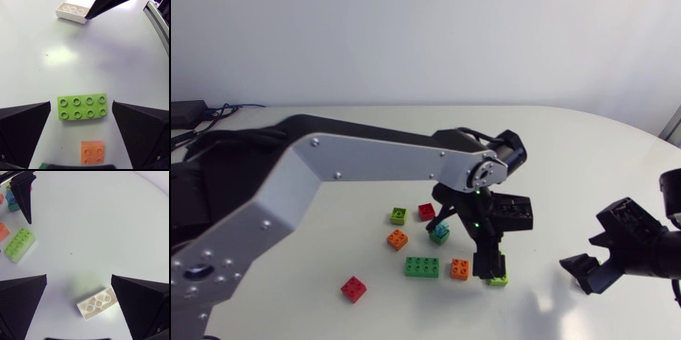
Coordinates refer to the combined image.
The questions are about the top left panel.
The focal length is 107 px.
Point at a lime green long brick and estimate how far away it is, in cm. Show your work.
Pixel: (81, 107)
Endpoints: (57, 109), (106, 105)
Size in pixels = sqrt((106 - 57)^2 + (109 - 105)^2) = 49 px
Actual size ≈ 6.1 cm
Depth = focal length * actual size / size in pixels = 107 * 6.1 / 49 = 13.3 cm
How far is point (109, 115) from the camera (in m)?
0.146
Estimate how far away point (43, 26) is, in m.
0.190
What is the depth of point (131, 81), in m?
0.161
